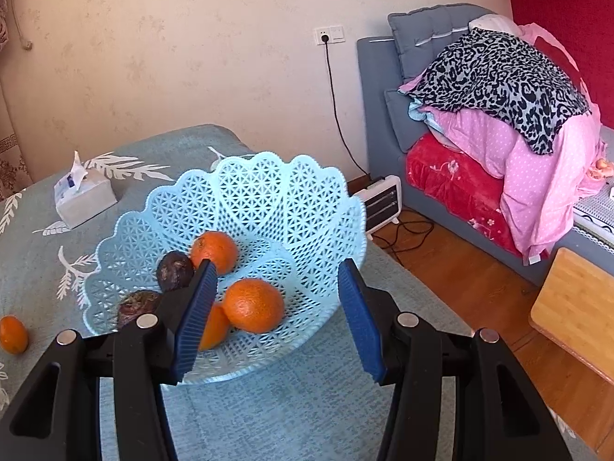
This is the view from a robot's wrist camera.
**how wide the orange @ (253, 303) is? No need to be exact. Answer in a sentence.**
To grasp the orange @ (253, 303), the gripper must open about 4cm.

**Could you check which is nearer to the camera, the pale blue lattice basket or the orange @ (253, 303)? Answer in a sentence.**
The pale blue lattice basket and the orange @ (253, 303) differ in depth, and the closer of them is the orange.

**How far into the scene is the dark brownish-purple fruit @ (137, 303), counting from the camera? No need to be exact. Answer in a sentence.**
In this image, the depth of the dark brownish-purple fruit @ (137, 303) is roughly 16cm.

